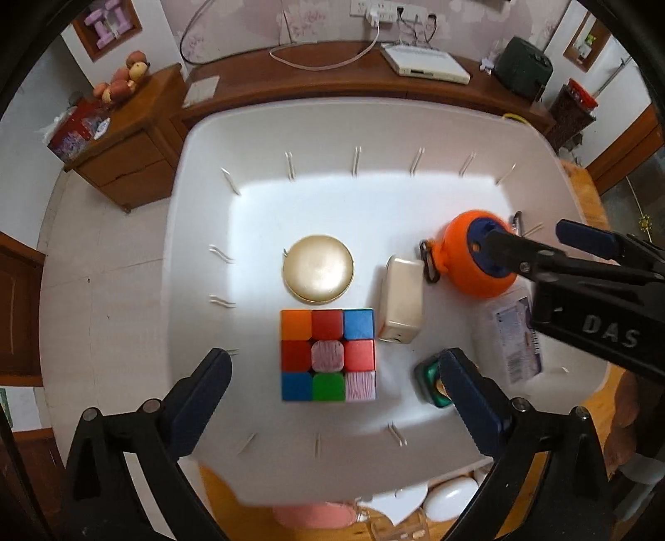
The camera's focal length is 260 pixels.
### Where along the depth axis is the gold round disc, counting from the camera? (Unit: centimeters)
18.7 cm

